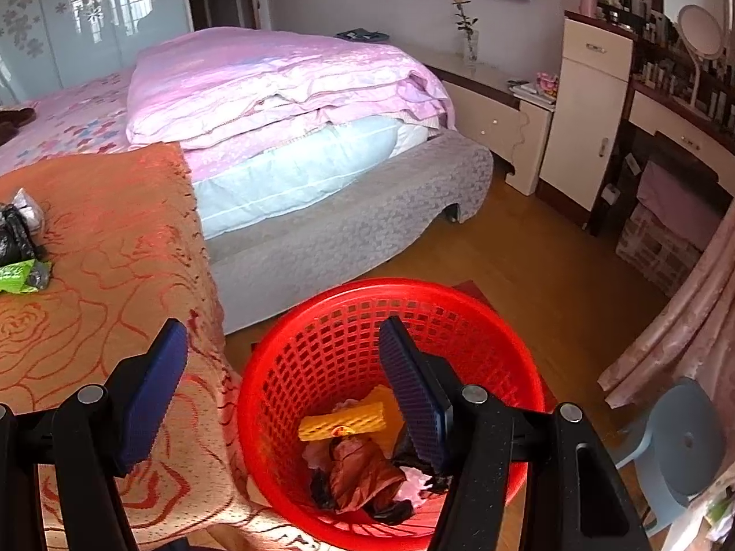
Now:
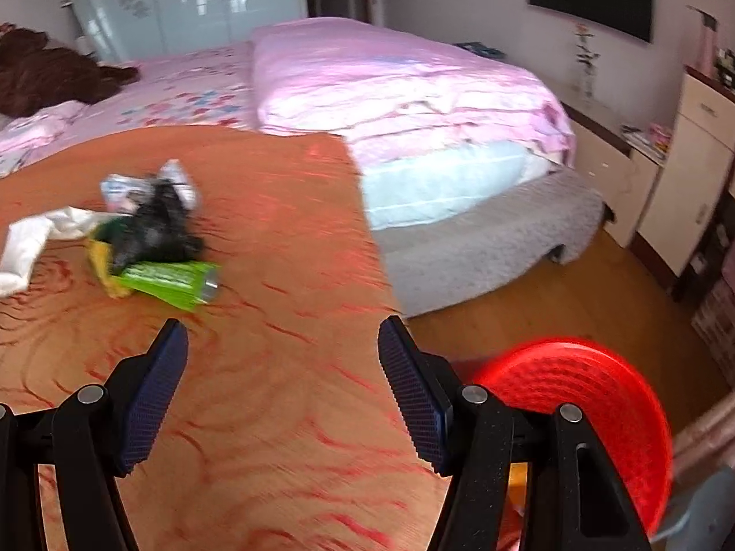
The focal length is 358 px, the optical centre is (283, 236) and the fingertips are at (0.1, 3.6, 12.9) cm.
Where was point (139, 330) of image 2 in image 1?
[3, 321]
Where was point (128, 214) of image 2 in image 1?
out of view
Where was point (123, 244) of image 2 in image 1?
out of view
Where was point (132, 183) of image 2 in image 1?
out of view
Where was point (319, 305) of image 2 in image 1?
[118, 280]
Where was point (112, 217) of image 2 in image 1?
out of view
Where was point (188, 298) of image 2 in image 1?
[23, 287]
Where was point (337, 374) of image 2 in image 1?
[123, 327]
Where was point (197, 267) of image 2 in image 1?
[26, 263]
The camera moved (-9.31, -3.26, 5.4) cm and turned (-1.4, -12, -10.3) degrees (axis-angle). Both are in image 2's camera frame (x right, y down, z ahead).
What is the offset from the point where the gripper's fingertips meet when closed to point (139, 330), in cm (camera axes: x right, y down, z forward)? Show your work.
Match in image 1: (3, 321)
Lens distortion: large, but it has little effect on this depth
Corrected for the turn = (3, 321) rotated by (1.4, 12, 10.3) degrees = (101, 263)
Disparity in y = 263 − 330 = -67 px
Pixels from centre = 263 − 236 = 27 px
Depth = (focal length × move down − pixels from centre × move ahead) ÷ disparity = (358 × (-3.26) − 27 × 5.4) ÷ (-67) = (-1167.08 − 145.8) ÷ (-67) = -1312.88 ÷ (-67) = 19.6 cm
Right of the camera ≈ -8.6 cm
Down from the camera ≈ 5.6 cm
From the fingertips = (right, down, depth) − fingertips = (-8.6, 5.6, 19.6) − (0.1, 3.6, 12.9) = (-8.7, 2.0, 6.7) cm
Is that point where the fingertips would close? no
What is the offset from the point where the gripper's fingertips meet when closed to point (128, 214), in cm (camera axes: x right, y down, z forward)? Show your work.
Match in image 1: out of view, so can't triangulate
Depth by eye ≈ 24.6 cm
Right of the camera ≈ -11.4 cm
Down from the camera ≈ -1.6 cm
From the fingertips = (right, down, depth) − fingertips = (-11.4, -1.6, 24.6) − (0.1, 3.6, 12.9) = (-11.5, -5.2, 11.7) cm
Is that point where the fingertips would close? no
